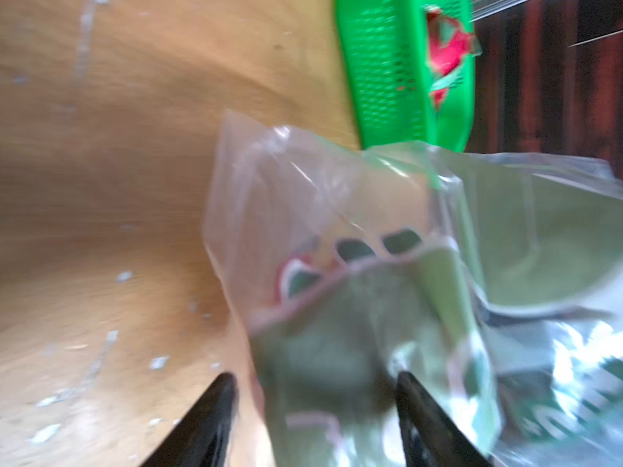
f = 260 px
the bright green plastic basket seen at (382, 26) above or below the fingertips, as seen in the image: Above.
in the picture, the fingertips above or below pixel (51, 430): Above.
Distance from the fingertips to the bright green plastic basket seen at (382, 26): 299 millimetres.
